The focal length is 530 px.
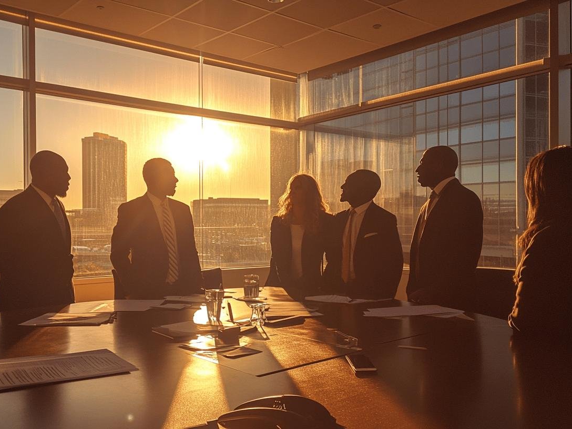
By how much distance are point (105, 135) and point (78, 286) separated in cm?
160

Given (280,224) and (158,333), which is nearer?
(158,333)

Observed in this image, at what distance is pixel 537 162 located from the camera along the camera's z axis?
2.18 m

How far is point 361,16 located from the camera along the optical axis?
4.80 meters

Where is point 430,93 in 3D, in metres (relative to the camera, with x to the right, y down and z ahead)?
(1.52, -1.27, 5.71)

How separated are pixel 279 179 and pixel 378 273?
3704 millimetres

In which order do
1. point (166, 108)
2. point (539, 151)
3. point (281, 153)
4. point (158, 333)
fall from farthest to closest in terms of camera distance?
1. point (281, 153)
2. point (166, 108)
3. point (539, 151)
4. point (158, 333)

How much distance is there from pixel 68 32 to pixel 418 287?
419cm

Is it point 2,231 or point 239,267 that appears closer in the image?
point 2,231

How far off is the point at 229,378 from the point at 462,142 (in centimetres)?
468

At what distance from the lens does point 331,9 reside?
4.61 metres

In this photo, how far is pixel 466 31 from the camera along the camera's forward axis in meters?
5.34

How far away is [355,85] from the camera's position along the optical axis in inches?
256

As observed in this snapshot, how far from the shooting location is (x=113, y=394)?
1.26 m

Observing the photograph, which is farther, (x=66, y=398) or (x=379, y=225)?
(x=379, y=225)

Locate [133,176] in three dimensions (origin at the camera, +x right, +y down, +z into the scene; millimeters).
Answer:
(-1662, -410, 5693)

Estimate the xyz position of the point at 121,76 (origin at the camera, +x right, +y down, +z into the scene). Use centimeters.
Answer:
(-178, -149, 564)

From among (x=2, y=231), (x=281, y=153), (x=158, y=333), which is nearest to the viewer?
(x=158, y=333)

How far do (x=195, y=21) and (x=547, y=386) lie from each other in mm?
4376

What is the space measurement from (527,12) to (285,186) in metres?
3.41

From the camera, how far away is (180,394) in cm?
127

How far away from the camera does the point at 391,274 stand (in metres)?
3.48

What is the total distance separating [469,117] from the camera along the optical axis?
5455 mm
